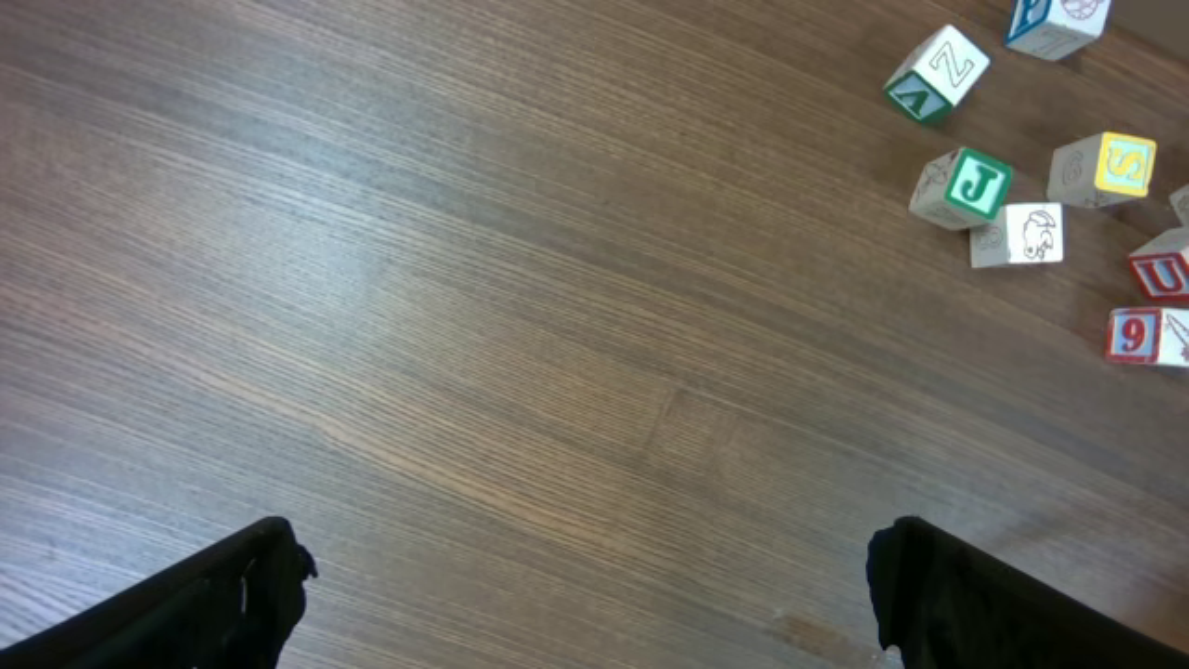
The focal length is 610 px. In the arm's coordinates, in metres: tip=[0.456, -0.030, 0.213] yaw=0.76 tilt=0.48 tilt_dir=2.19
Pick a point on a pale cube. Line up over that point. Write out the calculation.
Pale cube: at (935, 77)
Where the gripper would land: (563, 406)
Offset right in the image ≈ 0.187 m
Offset up in the image ≈ 0.170 m
Image right, in the arm's axes = (cos(yaw), sin(yaw)) = (cos(0.76), sin(0.76)) = (0.725, 0.689)
Image up, in the arm's axes = (-sin(yaw), cos(yaw)) = (-0.689, 0.725)
Move = offset right · image right + offset up · image up = 0.187 · (0.725, 0.689) + 0.170 · (-0.689, 0.725) = (0.018, 0.252) m
Target = tip + move = (0.456, -0.030) + (0.018, 0.252) = (0.474, 0.222) m
Distance to move = √(0.018² + 0.252²) = 0.253 m
Lined up before moving (within 0.02 m)? 0.253 ≥ 0.02, so no
